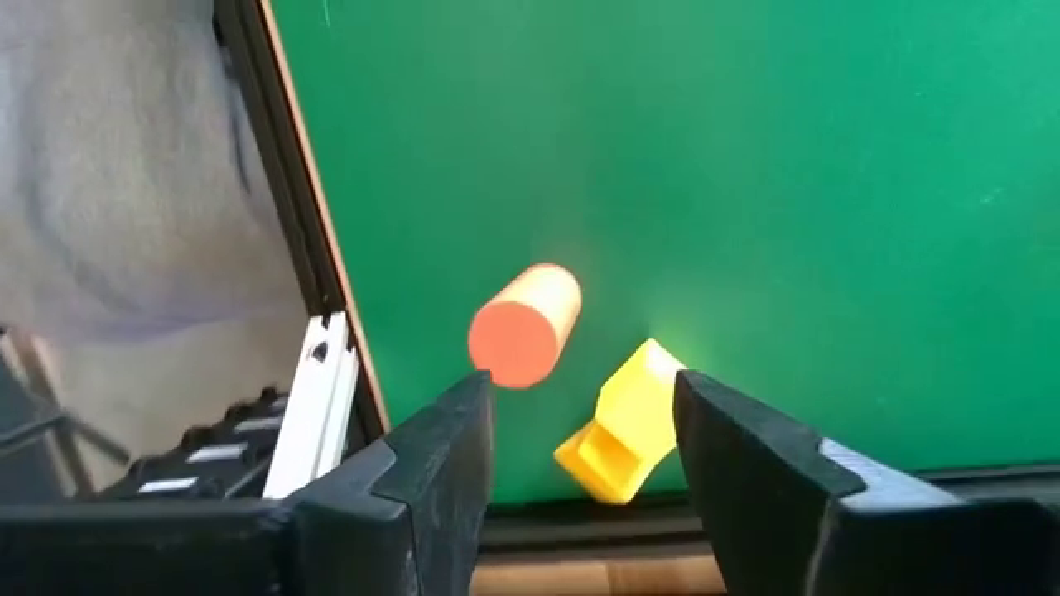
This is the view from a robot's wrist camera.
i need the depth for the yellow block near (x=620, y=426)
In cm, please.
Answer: 20.3 centimeters
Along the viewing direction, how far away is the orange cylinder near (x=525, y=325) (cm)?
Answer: 17.2 centimeters
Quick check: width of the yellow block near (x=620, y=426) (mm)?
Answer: 36 millimeters
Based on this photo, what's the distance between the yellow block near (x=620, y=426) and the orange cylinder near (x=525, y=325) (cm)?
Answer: 6.1 centimeters
